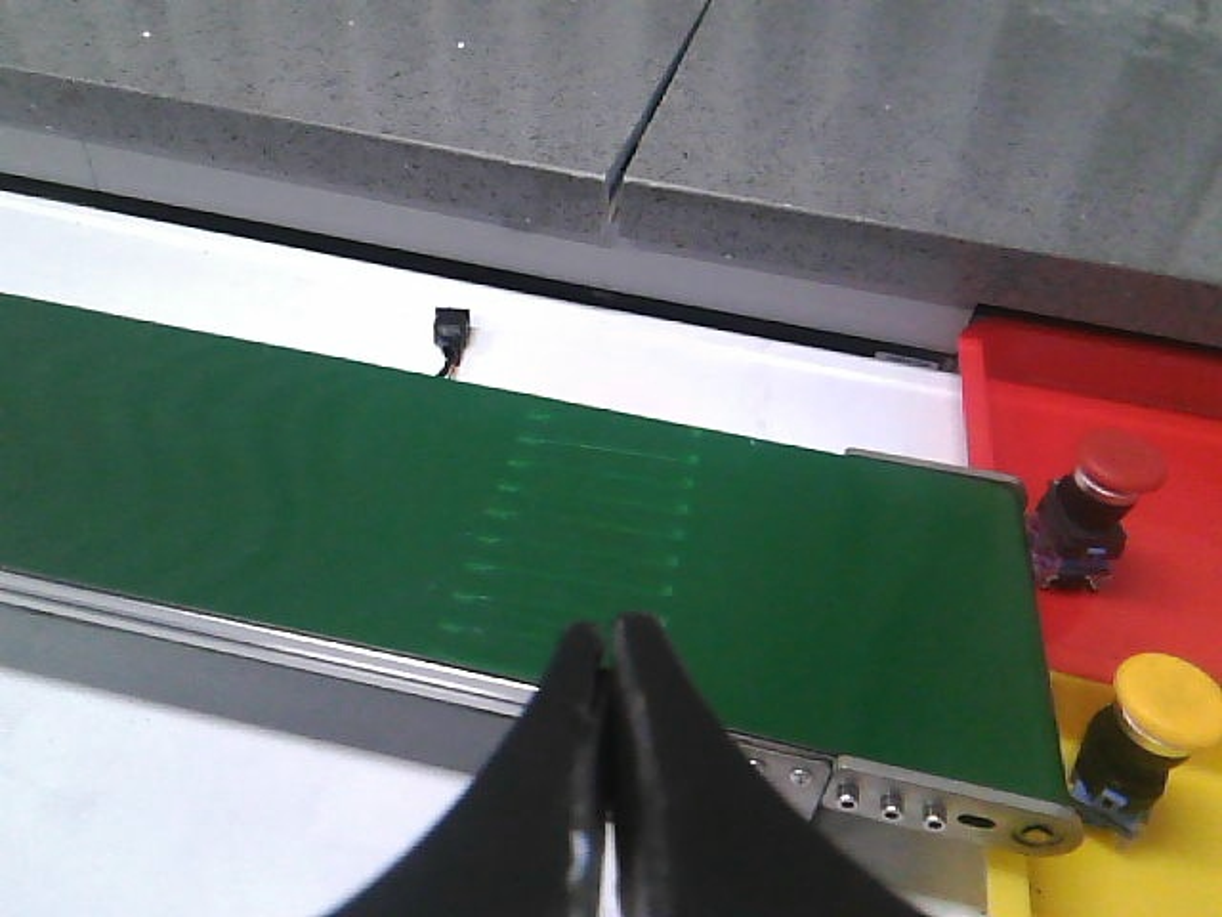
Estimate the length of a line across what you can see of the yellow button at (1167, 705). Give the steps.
True size ≈ 3.5 cm
Endpoints: (1167, 656), (1167, 753)
Size in the image = 753 − 656 = 97 px
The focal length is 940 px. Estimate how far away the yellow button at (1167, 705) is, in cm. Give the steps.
Depth = focal length × true size ÷ size in the image = 940 × 3.5 ÷ 97 = 33.9 cm
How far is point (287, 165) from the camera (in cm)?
58.7
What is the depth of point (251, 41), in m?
0.644
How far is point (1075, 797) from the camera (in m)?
0.365
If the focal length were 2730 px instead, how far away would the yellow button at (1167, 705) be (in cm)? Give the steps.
Depth = focal length × true size ÷ size in the image = 2730 × 3.5 ÷ 97 = 98.5 cm
